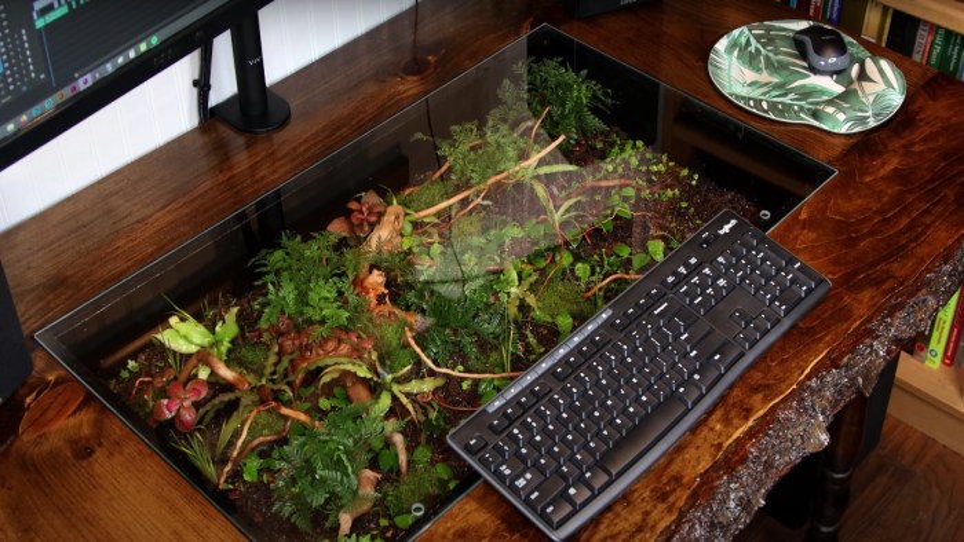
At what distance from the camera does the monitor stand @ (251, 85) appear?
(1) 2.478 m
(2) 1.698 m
1
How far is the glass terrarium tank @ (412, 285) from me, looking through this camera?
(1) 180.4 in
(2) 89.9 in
2
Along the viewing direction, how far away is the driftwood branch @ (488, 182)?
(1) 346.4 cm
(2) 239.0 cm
2
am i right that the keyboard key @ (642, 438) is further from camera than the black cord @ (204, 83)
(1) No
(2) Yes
1
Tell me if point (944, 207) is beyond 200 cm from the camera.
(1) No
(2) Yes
2
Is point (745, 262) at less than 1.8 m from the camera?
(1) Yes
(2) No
2
